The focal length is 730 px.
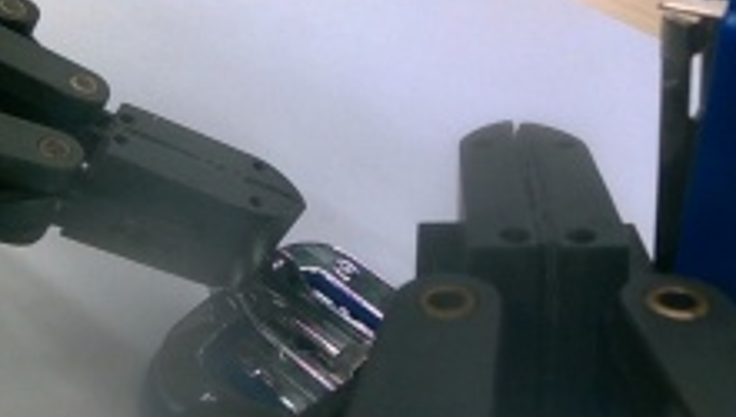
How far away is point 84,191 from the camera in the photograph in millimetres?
136

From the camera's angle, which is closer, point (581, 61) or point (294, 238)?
point (294, 238)

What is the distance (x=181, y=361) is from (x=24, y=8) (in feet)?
0.254

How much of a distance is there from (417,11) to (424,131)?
0.241 ft

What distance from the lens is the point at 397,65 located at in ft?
0.863

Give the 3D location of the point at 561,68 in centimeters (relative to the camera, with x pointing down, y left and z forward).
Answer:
(-5.3, -7.4, 26.6)

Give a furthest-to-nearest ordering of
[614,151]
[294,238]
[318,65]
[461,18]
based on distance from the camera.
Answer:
[461,18] > [318,65] > [614,151] > [294,238]

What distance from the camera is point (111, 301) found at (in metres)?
0.190

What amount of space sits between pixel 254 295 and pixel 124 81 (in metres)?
0.118

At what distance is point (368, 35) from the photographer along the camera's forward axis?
0.904 feet

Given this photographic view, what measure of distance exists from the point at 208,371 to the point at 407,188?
3.41 inches

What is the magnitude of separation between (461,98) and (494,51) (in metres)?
0.034

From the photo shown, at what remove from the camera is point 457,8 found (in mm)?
292

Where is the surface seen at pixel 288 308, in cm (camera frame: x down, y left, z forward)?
(2.1, 1.7, 16.4)

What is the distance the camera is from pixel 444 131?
239mm

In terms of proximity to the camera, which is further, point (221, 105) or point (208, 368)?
point (221, 105)

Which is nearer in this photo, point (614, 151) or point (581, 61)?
point (614, 151)

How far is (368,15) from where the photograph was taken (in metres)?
0.285

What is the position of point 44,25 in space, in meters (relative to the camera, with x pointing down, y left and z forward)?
(-0.067, 0.116, 0.272)

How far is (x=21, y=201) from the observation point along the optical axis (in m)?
0.126

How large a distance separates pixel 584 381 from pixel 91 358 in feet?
0.444

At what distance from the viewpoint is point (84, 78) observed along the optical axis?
0.143m

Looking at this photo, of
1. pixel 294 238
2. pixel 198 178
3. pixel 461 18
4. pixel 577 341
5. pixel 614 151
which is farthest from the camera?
pixel 461 18
